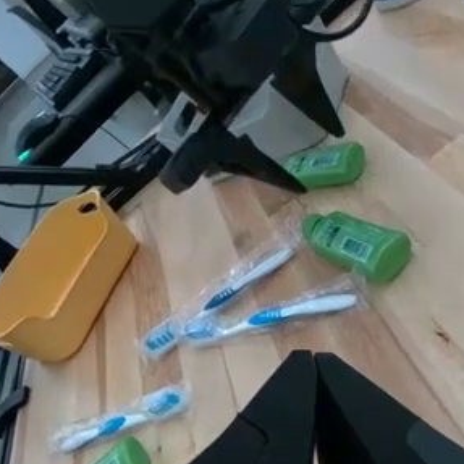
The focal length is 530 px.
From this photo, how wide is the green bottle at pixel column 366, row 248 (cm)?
My estimate is 3.6 cm.
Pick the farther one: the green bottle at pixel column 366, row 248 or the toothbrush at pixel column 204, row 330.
The toothbrush sits farther back.
